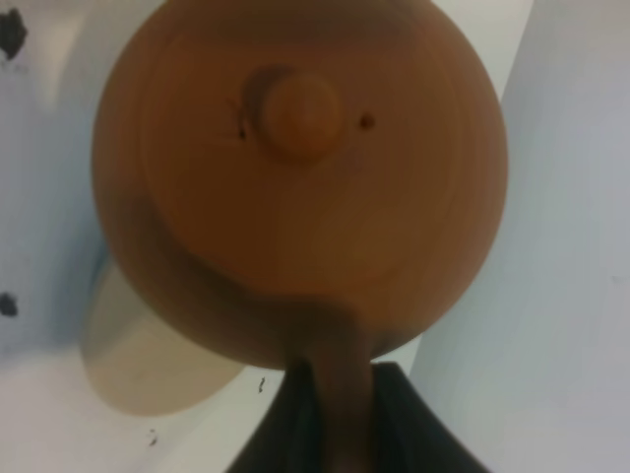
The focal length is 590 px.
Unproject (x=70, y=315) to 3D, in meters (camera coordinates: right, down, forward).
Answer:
(-0.085, 0.027, 0.209)

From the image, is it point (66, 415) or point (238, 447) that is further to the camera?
point (238, 447)

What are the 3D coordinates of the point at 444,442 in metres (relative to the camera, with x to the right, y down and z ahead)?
(0.017, 0.027, 0.078)

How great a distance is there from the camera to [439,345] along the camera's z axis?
20.29 inches

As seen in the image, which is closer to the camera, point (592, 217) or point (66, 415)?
point (66, 415)

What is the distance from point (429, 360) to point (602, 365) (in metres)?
0.137

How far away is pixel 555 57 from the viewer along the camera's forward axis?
17.19 inches

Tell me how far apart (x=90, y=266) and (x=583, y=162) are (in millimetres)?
365

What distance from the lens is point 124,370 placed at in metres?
0.223

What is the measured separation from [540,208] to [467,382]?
159 mm

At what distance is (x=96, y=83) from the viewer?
186 millimetres

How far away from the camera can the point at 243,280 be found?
0.412ft

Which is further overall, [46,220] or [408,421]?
[46,220]

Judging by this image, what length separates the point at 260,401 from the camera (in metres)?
0.331

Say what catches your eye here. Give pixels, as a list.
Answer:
- round reddish-brown clay teapot [295, 178]

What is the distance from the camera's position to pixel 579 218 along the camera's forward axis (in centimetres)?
44.4

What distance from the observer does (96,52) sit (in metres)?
0.182
